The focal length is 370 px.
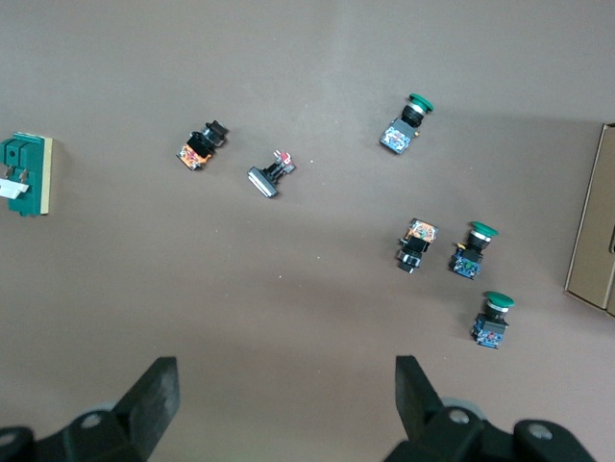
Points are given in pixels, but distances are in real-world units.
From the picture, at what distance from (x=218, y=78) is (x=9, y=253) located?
1.499 ft

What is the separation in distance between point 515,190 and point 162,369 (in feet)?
1.768

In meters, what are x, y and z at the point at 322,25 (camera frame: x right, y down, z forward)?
(0.017, -0.288, 0.514)

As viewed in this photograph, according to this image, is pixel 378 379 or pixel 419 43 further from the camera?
pixel 378 379

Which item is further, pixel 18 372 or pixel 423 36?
pixel 18 372

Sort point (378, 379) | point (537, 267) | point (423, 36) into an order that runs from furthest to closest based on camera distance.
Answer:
point (378, 379)
point (537, 267)
point (423, 36)

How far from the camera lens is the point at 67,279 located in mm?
613

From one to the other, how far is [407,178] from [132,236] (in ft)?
1.435

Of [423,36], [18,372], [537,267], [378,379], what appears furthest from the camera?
[18,372]

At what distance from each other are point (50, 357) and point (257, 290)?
39.4 cm

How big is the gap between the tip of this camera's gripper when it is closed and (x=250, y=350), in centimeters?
47.3

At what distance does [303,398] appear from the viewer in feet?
2.021

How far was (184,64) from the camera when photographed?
1.766 feet

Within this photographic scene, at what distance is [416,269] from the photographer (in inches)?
22.16

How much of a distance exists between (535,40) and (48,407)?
3.200 feet

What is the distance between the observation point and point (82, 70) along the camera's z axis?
0.551 m

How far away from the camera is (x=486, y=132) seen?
521mm

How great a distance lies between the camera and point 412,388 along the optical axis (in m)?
0.122

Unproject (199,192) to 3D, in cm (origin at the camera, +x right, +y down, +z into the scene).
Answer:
(-16.9, -6.2, 56.9)

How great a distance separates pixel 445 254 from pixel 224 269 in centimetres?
34.0

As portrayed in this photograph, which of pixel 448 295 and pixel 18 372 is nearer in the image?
pixel 448 295

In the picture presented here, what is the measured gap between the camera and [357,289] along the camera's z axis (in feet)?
1.889

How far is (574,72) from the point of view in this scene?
499mm

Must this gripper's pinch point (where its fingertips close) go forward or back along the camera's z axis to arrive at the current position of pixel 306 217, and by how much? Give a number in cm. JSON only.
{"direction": "forward", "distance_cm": 39.9}

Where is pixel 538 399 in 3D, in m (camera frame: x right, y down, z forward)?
(0.362, 0.265, 0.584)

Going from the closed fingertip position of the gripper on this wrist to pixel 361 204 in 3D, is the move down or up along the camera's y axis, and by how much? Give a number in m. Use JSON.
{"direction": "up", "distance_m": 0.101}

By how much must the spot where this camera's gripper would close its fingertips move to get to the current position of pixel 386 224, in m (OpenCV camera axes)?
(0.125, -0.071, 0.391)
